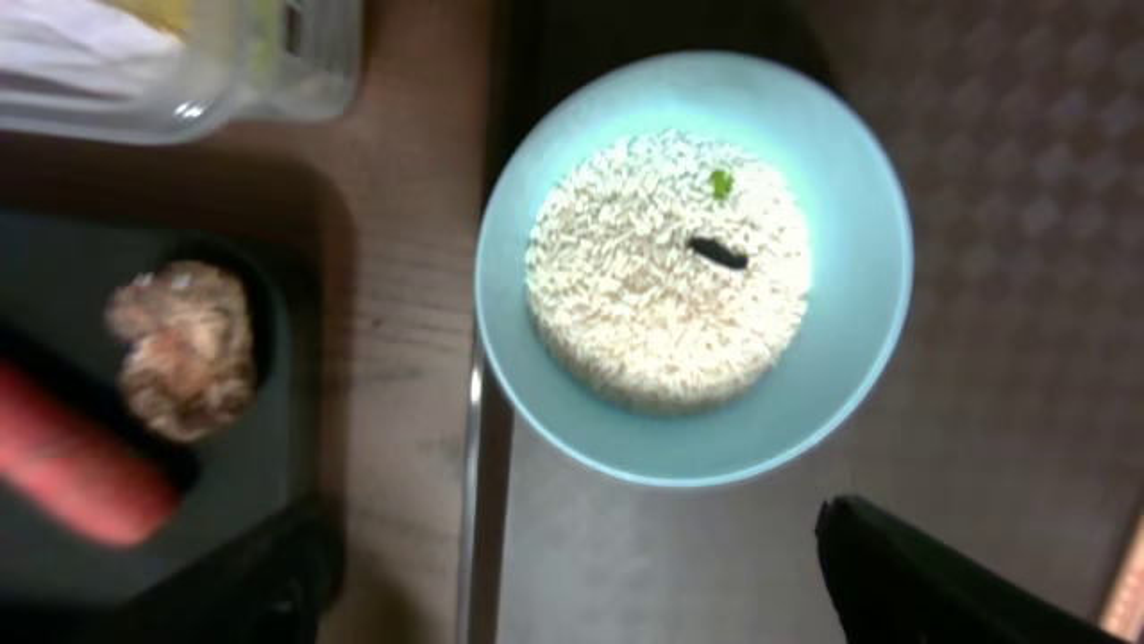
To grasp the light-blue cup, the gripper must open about 119 mm.
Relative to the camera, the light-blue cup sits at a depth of 163 mm.
